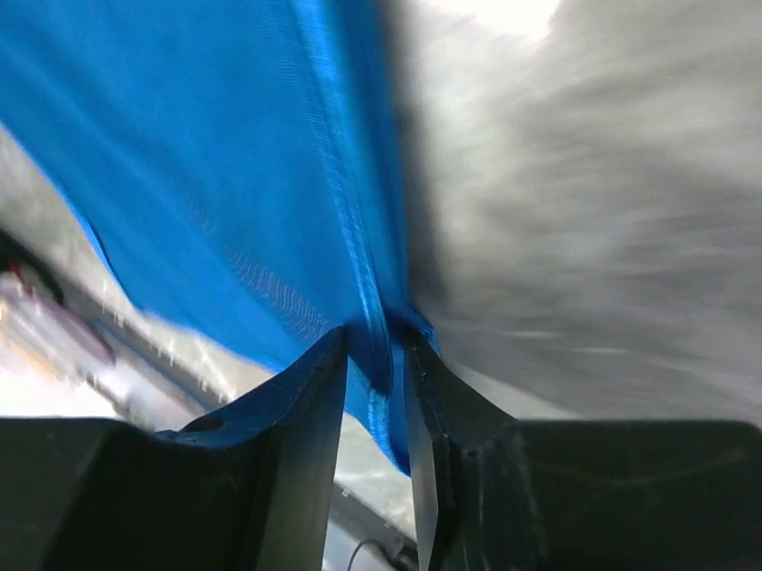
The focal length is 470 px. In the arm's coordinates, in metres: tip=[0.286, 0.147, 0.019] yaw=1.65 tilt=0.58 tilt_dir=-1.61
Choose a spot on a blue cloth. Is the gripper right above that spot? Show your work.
Blue cloth: pixel (216, 136)
Where the gripper would land: (373, 340)
Offset right in the image ≈ -0.058 m
Offset up in the image ≈ 0.052 m
Image right, in the arm's axes = (cos(yaw), sin(yaw)) = (cos(1.65), sin(1.65)) = (-0.079, 0.997)
Image up, in the arm's axes = (-sin(yaw), cos(yaw)) = (-0.997, -0.079)
Move = offset right · image right + offset up · image up = -0.058 · (-0.079, 0.997) + 0.052 · (-0.997, -0.079) = (-0.047, -0.062) m
New position = tip + move = (0.286, 0.147) + (-0.047, -0.062) = (0.239, 0.085) m
Length of the move = √((-0.047)² + (-0.062)²) = 0.078 m
Lined up (within 0.02 m)? 0.078 ≥ 0.02, so no
